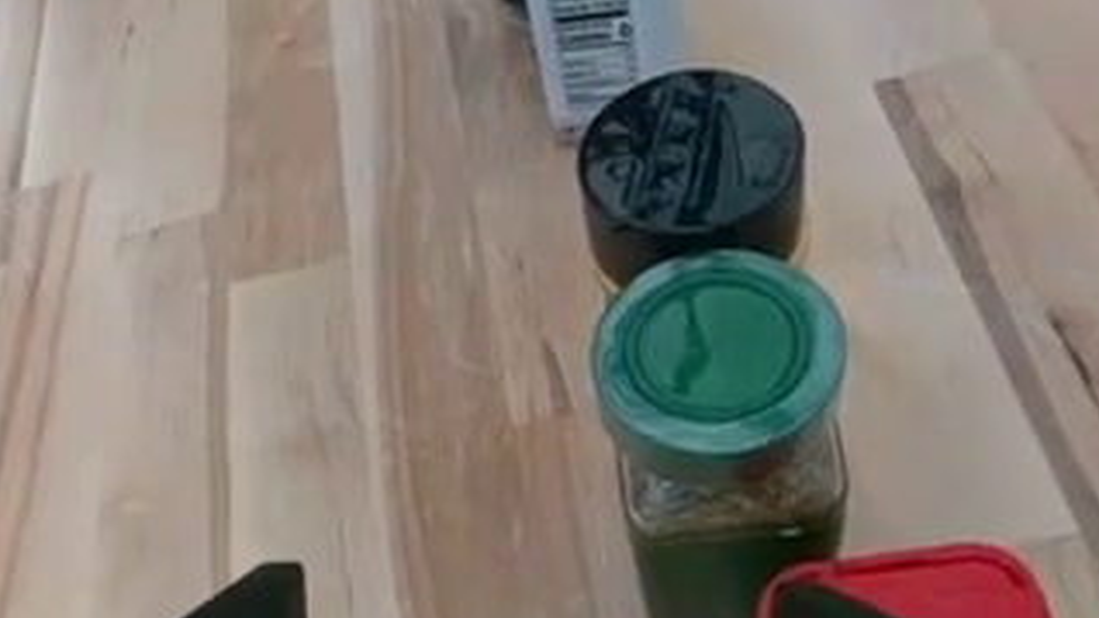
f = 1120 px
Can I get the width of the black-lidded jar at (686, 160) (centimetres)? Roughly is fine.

4 centimetres or so.

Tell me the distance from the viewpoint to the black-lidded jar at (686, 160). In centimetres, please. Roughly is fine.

22 centimetres, roughly.

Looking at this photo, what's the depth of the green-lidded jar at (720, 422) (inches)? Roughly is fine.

8 inches, roughly.

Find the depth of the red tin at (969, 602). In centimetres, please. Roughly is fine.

19 centimetres or so.

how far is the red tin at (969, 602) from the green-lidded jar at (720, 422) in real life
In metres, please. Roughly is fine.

I'd say 0.05 metres.

